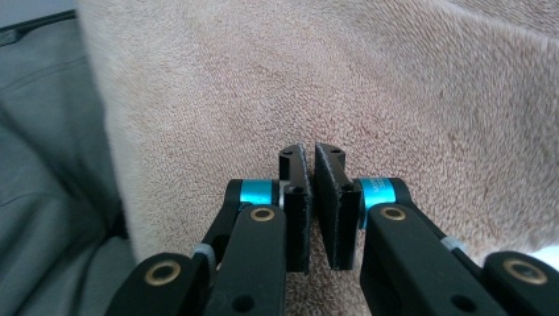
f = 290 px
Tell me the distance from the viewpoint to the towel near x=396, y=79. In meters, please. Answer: 0.162m
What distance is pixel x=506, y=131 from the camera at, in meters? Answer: 0.147m
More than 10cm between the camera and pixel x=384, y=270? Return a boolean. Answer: False
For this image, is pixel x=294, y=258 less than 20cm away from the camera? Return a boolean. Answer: True
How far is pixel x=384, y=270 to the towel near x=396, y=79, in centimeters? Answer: 12.7cm
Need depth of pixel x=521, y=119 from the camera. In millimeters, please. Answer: 147mm
